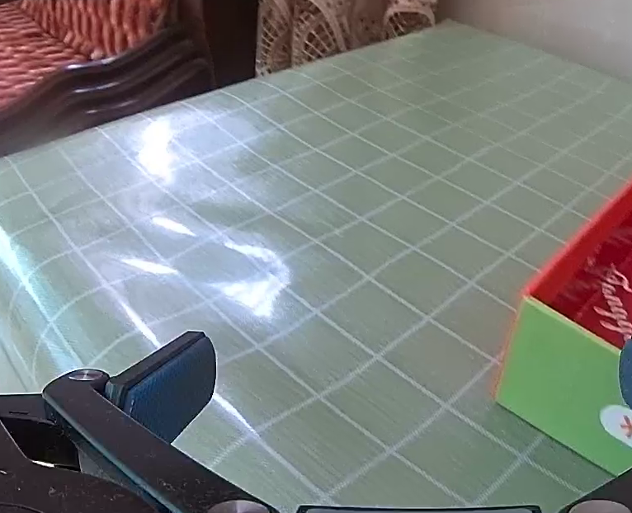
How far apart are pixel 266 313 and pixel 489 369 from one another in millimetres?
100

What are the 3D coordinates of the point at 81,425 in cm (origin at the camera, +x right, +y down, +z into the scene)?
(-3.5, 2.5, 8.4)

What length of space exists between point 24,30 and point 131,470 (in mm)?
1315

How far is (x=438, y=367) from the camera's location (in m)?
0.252

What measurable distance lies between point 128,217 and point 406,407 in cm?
18.4

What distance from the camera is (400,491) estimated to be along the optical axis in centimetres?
20.3

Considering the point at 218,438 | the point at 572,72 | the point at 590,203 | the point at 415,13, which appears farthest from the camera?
the point at 415,13

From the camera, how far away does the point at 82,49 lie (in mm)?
1014

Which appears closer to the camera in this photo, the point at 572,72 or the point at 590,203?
the point at 590,203

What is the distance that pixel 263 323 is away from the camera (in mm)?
270

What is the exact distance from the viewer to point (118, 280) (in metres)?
0.288

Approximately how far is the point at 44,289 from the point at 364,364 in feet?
0.516

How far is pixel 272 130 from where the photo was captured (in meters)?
0.411

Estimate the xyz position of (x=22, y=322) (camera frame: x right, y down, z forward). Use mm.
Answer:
(-145, 35, 278)

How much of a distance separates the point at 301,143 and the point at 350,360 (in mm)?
188

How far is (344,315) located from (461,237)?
0.290 ft

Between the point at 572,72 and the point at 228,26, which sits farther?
the point at 228,26

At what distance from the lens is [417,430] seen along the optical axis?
22.6cm

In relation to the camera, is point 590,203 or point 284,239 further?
point 590,203

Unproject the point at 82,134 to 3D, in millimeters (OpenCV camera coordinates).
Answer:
(-164, -79, 400)

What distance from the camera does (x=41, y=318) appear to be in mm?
271

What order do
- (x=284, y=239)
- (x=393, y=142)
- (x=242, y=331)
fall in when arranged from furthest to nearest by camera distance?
(x=393, y=142) → (x=284, y=239) → (x=242, y=331)

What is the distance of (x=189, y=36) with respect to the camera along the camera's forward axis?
79.1 centimetres
